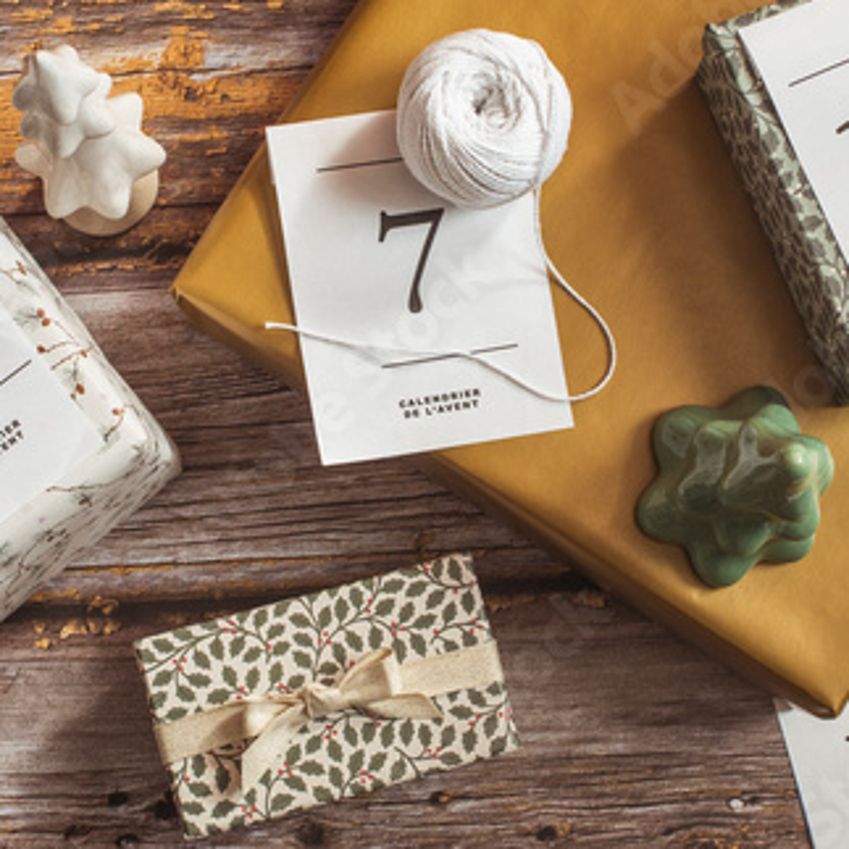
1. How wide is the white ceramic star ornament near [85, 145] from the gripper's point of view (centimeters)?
4.3 cm.
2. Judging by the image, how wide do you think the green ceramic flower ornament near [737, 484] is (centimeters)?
6.5 cm.
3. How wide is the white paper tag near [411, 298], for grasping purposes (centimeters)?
9.5 cm.
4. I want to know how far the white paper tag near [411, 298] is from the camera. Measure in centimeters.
46.6 cm.
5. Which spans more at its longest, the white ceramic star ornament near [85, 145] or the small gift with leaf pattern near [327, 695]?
The small gift with leaf pattern.
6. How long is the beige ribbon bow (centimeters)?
12.5 cm.
